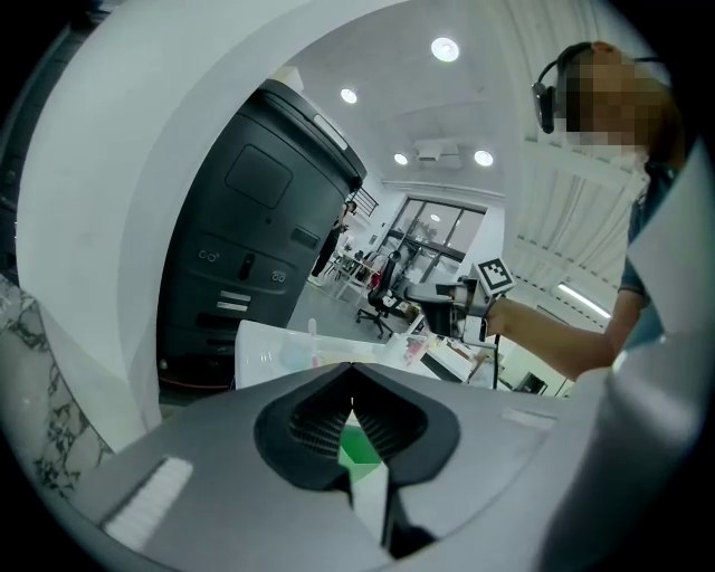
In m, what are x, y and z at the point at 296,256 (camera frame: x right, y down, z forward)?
(-0.198, -0.090, 0.568)

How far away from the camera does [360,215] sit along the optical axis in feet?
21.898

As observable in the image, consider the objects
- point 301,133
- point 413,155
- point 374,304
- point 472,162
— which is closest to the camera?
point 301,133

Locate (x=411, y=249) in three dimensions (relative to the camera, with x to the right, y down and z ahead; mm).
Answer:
(2064, -1154, 5714)

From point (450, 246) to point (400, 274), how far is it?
6.232 feet

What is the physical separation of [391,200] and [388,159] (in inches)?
64.48

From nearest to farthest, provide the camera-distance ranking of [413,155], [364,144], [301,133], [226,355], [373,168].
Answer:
[301,133], [226,355], [413,155], [364,144], [373,168]

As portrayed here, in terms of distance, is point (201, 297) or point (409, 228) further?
point (409, 228)

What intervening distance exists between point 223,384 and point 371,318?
218.2cm

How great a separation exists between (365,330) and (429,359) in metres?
1.283

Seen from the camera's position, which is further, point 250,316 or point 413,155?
point 413,155

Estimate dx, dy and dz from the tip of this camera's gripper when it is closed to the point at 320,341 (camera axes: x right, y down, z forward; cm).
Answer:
(-9.5, 10.2, 31.5)

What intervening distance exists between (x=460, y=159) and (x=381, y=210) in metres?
3.585

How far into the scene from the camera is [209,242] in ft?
1.185

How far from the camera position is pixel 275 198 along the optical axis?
42.5 cm

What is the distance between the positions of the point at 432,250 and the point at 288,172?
558.8 cm

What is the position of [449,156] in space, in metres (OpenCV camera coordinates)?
(2.777, -3.618, 3.797)

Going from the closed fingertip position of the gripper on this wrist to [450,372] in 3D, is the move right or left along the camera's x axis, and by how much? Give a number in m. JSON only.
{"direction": "right", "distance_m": 0.625}

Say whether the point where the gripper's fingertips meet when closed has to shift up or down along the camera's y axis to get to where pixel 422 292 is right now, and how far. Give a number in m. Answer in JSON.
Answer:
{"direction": "up", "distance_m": 0.035}

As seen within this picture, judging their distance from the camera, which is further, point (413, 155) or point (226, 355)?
point (413, 155)

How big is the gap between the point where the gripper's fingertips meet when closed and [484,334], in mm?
254

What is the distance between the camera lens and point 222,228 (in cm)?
37.0

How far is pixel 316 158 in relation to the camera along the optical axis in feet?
1.455

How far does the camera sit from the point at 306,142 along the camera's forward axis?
40.0 centimetres

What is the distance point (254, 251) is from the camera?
1.495 ft

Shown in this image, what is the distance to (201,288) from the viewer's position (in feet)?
1.268

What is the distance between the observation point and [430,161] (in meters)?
4.379
